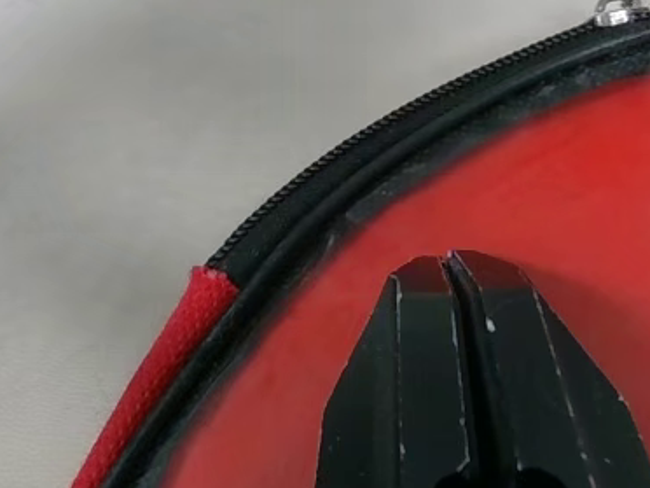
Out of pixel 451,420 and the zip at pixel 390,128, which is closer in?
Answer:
pixel 451,420
